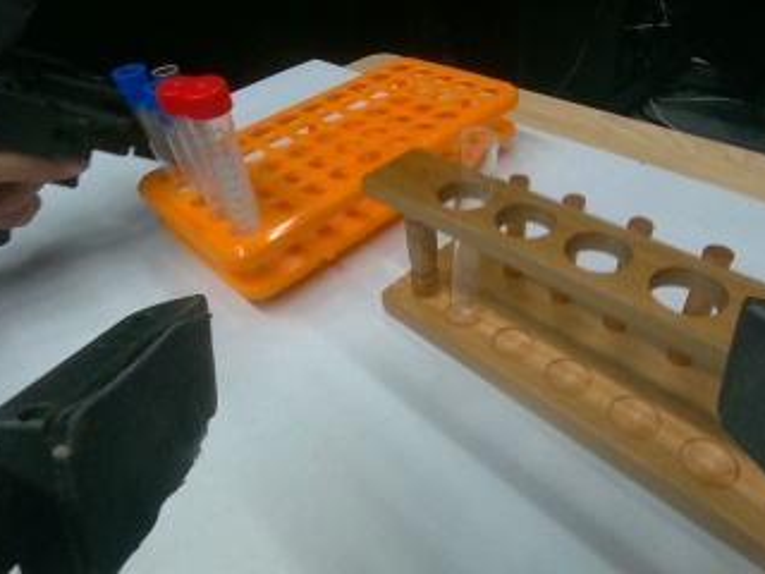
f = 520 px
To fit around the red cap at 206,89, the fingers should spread 0.018 meters.
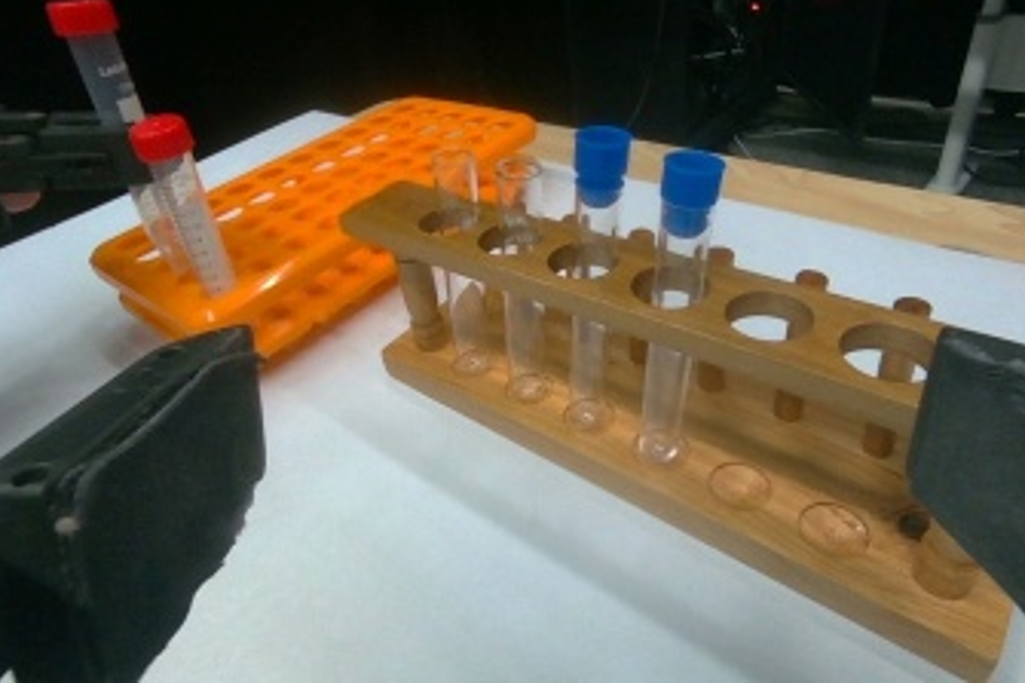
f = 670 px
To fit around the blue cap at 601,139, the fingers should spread 0.014 meters.
